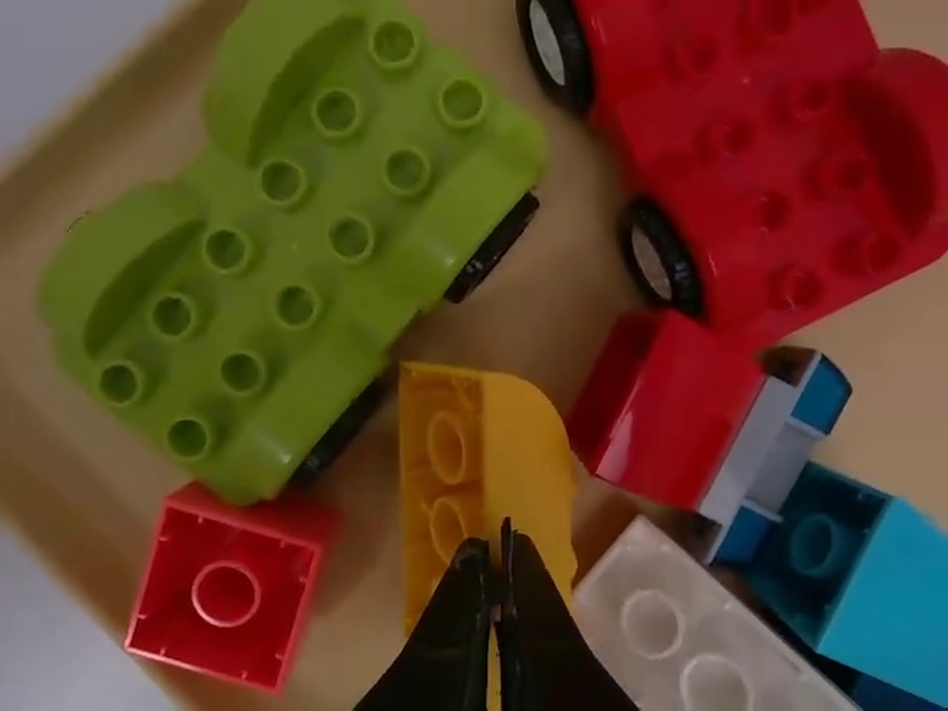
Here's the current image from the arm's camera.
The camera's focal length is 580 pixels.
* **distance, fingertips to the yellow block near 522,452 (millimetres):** 20
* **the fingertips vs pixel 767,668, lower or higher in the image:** higher
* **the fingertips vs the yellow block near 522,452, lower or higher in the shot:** lower
